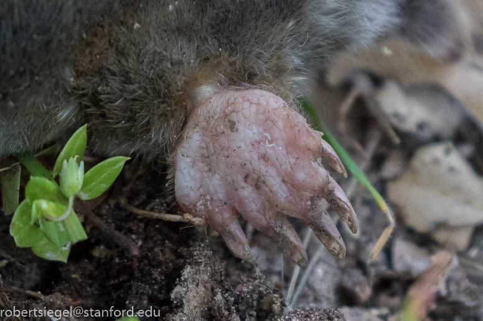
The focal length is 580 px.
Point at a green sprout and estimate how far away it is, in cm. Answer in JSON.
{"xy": [356, 174], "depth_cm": 7.3}
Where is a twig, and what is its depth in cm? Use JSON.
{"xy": [163, 215], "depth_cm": 6.2}
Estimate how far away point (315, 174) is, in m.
0.057
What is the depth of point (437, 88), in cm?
9.2
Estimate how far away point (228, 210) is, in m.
0.060
